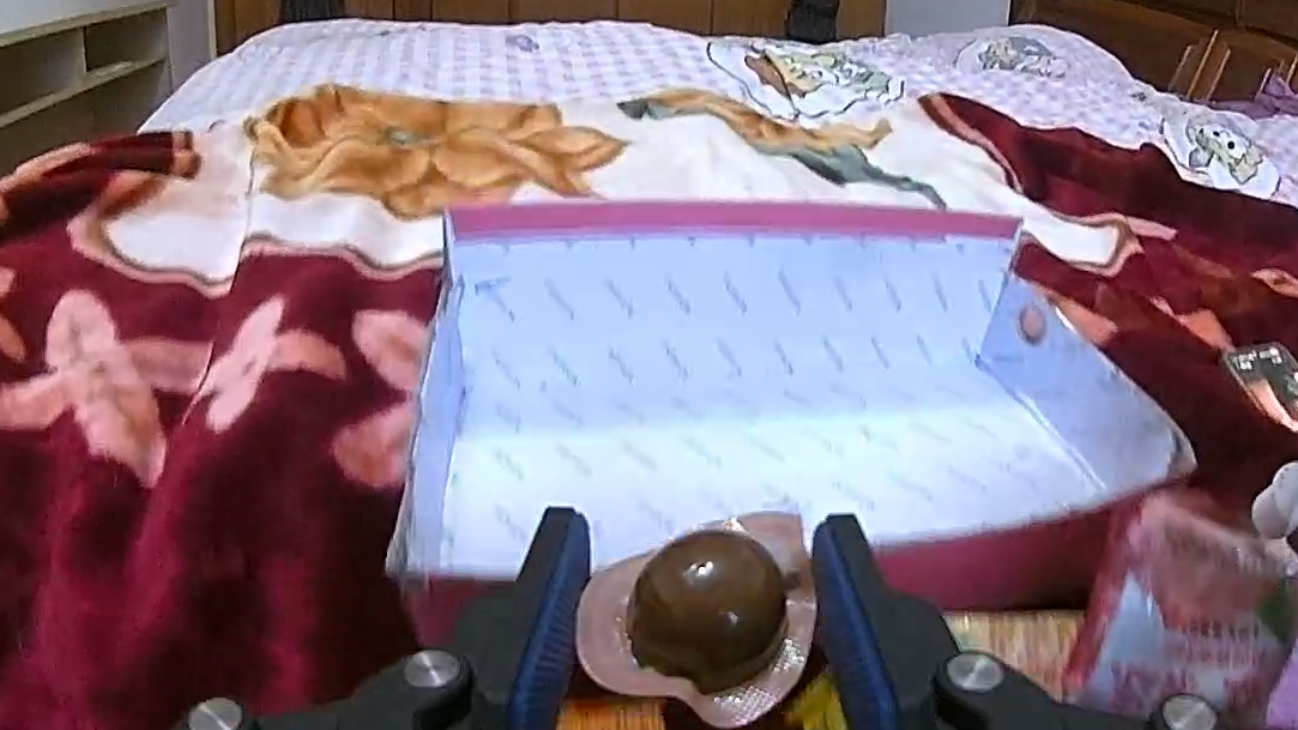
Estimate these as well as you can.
Please work out how wide the small chocolate-topped snack is. I need it in mm.
=> 24 mm
ok so the small chocolate-topped snack and the dark red floral blanket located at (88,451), which one is further away from the camera in this shot
=> the dark red floral blanket
Measure the dark red floral blanket located at (88,451) to the small chocolate-topped snack located at (707,608), straight line. I need it in mm.
=> 301 mm
